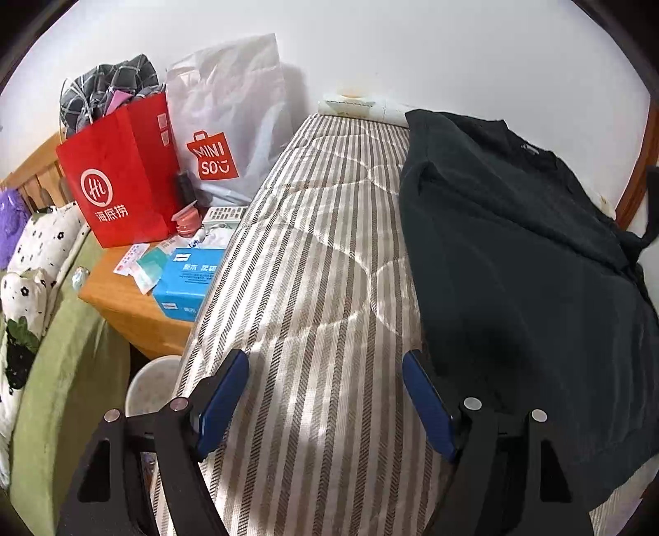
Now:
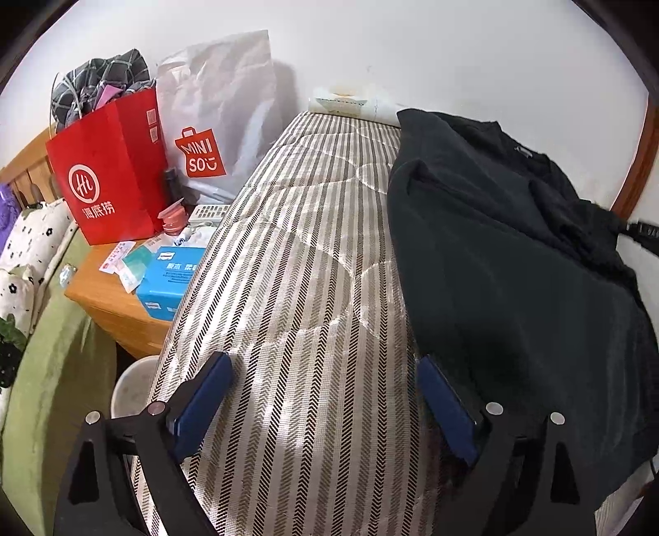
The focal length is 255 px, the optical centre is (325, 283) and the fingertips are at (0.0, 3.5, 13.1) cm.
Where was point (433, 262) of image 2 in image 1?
[444, 259]
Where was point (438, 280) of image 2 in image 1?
[449, 277]
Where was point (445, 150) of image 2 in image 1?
[452, 149]
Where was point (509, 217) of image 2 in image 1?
[515, 214]
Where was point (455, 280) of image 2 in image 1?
[465, 276]
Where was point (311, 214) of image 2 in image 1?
[326, 215]
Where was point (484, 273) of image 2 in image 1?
[492, 269]
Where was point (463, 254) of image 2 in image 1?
[472, 252]
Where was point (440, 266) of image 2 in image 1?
[451, 263]
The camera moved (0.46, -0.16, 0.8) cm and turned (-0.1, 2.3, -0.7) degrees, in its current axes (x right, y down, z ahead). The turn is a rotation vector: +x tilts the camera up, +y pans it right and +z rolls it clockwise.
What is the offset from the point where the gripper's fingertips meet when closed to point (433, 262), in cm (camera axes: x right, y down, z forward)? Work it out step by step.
In image 1: (444, 259)
Lens distortion: small
Without the rotation = (444, 259) rotated by (0.1, -2.3, 0.7) degrees = (432, 260)
Parallax in y = 260 - 262 = -2 px, too small to triangulate
Depth ~ 15.2 cm
Right of the camera ~ 6.9 cm
Down from the camera ~ -1.4 cm
Offset = (right, down, depth) - fingertips = (6.9, -1.4, 15.2) - (0.0, 3.5, 13.1) = (6.9, -4.9, 2.1) cm
Would the fingertips close on that exact spot? no
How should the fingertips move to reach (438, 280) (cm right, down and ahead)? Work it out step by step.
In image 1: (449, 277)
Lens distortion: small
Without the rotation = (449, 277) rotated by (0.1, -2.3, 0.7) degrees = (437, 278)
Parallax in y = 278 - 280 = -2 px, too small to triangulate
Depth ~ 14.5 cm
Right of the camera ~ 6.9 cm
Down from the camera ~ -0.2 cm
Offset = (right, down, depth) - fingertips = (6.9, -0.2, 14.5) - (0.0, 3.5, 13.1) = (6.9, -3.7, 1.4) cm
Would the fingertips close on that exact spot? no
